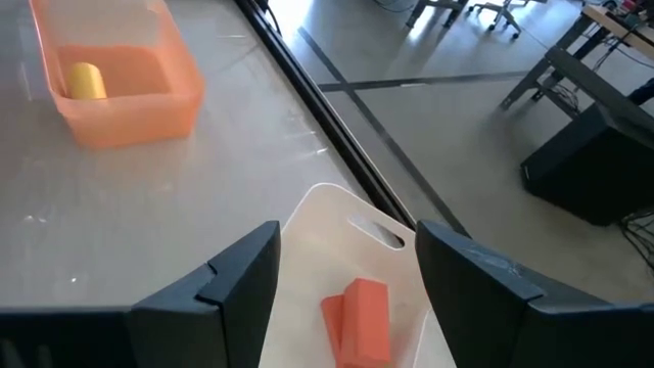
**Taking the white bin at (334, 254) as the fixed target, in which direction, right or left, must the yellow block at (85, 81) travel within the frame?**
right

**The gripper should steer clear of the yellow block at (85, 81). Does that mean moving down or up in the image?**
down

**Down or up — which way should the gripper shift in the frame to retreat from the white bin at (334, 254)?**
up

